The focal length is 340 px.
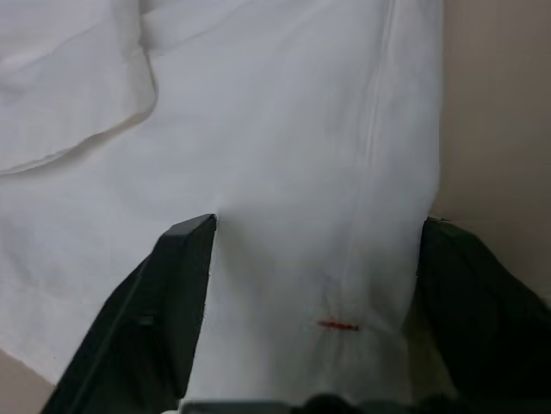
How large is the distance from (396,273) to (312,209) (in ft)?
0.091

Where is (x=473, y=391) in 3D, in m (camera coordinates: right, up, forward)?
(0.042, -0.039, 0.071)

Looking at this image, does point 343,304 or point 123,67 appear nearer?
point 343,304

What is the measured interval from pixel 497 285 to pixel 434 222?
0.89 inches

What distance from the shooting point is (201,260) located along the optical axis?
8.9 cm

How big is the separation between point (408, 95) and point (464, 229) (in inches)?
1.49

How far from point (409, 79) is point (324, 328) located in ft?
0.235

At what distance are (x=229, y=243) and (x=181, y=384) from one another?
4.2 centimetres

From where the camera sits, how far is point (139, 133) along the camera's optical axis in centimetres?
13.0

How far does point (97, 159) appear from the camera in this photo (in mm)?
135

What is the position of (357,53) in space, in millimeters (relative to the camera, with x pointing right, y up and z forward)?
(24, 45, 97)

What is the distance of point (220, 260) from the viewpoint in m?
0.105

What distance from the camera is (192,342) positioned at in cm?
8.0

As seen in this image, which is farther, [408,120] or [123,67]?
[123,67]

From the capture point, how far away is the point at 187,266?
0.253ft

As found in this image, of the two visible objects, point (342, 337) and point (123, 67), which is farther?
point (123, 67)

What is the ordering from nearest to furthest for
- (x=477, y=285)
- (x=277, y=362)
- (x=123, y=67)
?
(x=477, y=285)
(x=277, y=362)
(x=123, y=67)

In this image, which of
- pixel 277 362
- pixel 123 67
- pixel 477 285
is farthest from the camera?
pixel 123 67

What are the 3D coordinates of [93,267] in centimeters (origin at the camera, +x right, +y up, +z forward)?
(-6.8, -2.2, 12.7)

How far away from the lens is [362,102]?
9.5cm

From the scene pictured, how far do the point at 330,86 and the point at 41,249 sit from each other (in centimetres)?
12.8

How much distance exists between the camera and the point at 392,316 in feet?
0.285

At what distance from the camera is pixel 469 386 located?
7.2 cm
